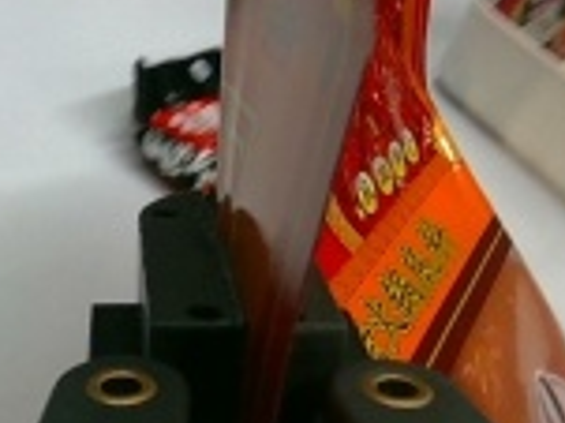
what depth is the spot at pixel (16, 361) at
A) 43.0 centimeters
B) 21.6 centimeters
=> B)
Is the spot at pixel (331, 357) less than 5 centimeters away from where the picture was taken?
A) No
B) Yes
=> A)
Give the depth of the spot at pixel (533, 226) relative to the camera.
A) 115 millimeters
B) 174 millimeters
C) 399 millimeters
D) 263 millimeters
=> C)
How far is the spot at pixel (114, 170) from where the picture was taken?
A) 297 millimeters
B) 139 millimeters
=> A)
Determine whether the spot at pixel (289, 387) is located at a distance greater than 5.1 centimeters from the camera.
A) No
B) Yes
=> B)
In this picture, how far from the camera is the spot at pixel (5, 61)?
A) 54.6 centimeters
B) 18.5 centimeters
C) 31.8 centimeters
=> C)
